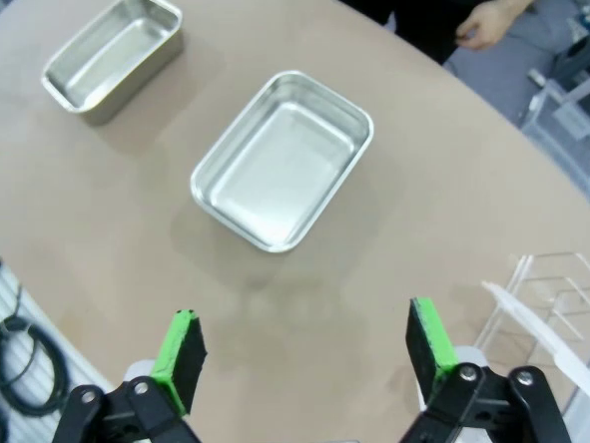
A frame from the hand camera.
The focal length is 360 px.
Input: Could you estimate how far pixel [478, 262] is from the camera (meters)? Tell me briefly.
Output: Looks like 0.406 meters.
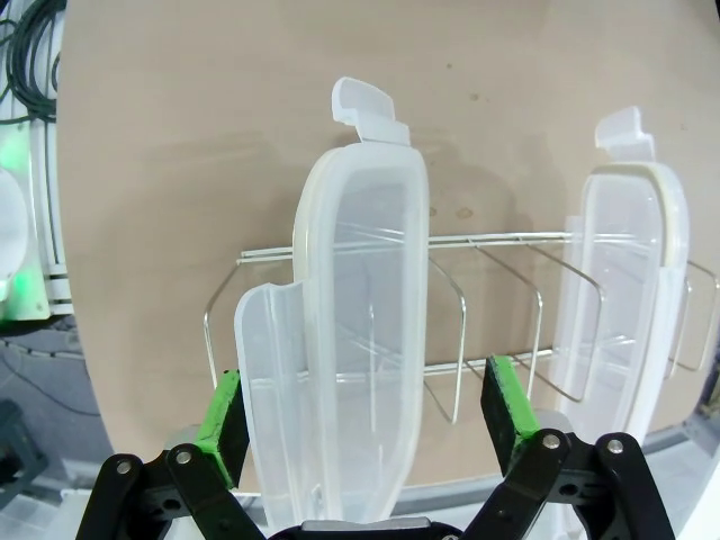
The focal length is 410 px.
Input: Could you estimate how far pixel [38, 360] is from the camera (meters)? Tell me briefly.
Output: Looks like 1.191 meters.
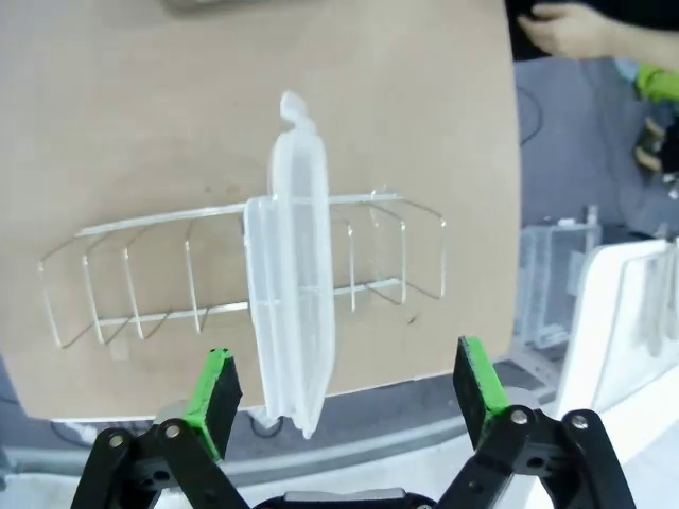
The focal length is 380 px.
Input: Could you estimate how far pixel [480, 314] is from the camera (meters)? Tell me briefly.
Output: Looks like 0.431 meters.
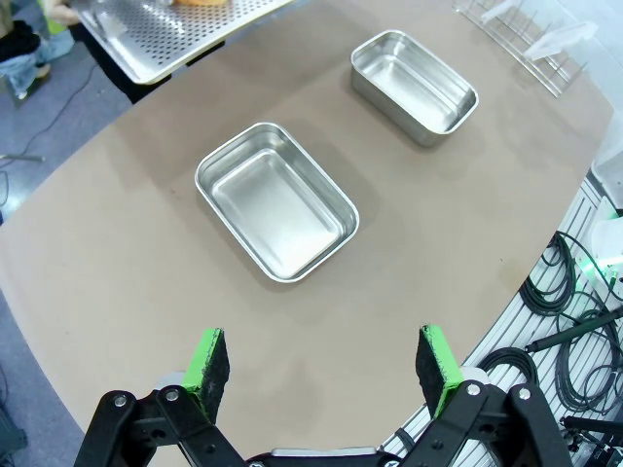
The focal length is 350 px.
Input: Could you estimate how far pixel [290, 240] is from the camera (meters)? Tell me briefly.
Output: Looks like 0.434 meters.
